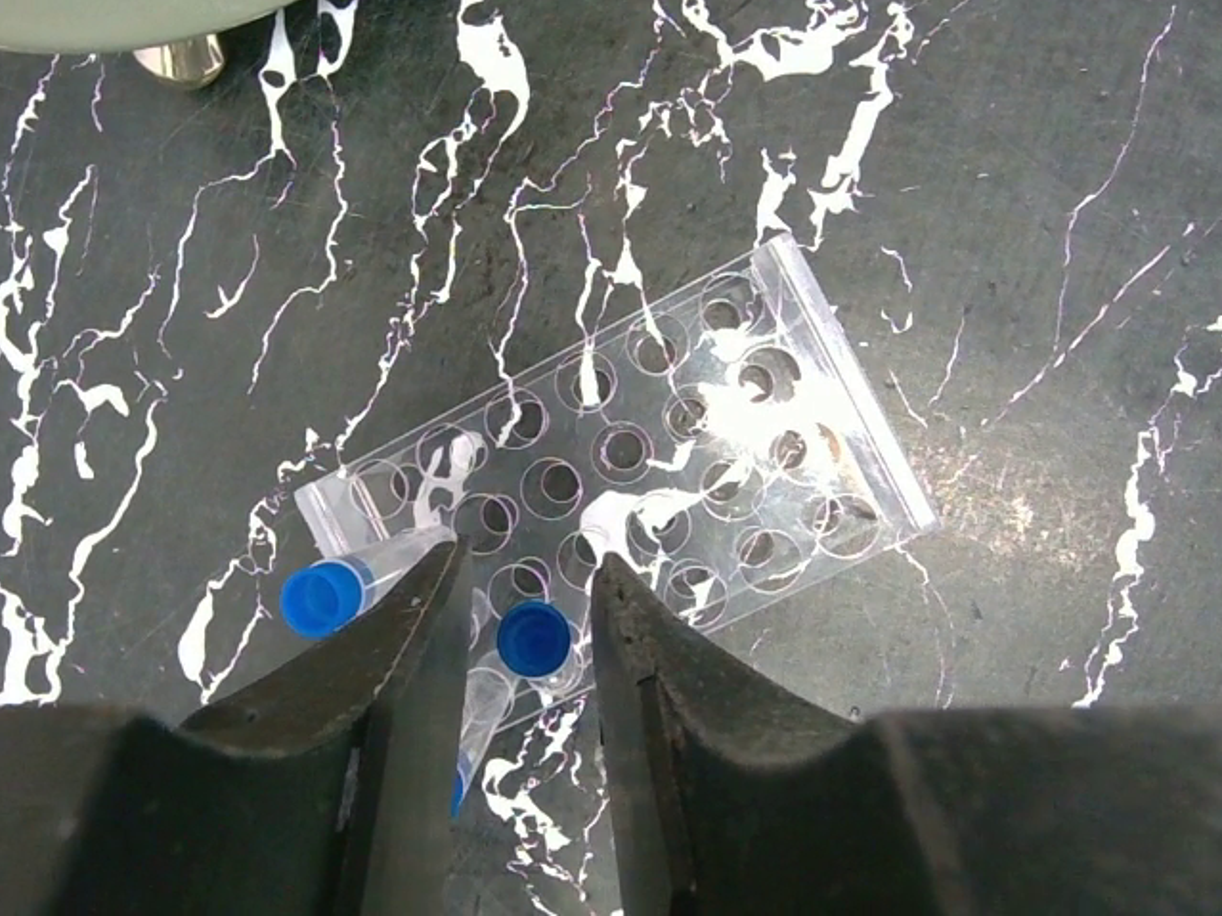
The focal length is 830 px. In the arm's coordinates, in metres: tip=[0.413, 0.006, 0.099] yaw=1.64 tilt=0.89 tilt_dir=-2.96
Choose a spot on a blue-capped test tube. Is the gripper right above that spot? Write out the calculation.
Blue-capped test tube: pixel (343, 582)
Spot straight below the gripper: (568, 530)
Gap right in the image ≈ -0.031 m
Gap up in the image ≈ -0.004 m
Image right, in the arm's axes = (cos(yaw), sin(yaw)) = (cos(1.64), sin(1.64)) = (-0.069, 0.998)
Image up, in the arm's axes = (-sin(yaw), cos(yaw)) = (-0.998, -0.069)
Move = gap right · image right + gap up · image up = -0.031 · (-0.069, 0.998) + (-0.004) · (-0.998, -0.069) = (0.006, -0.031) m
Target = tip + move = (0.413, 0.006) + (0.006, -0.031) = (0.419, -0.025) m
Distance to move = √(0.006² + (-0.031)²) = 0.032 m
Lined up (within 0.02 m)? 0.032 ≥ 0.02, so no
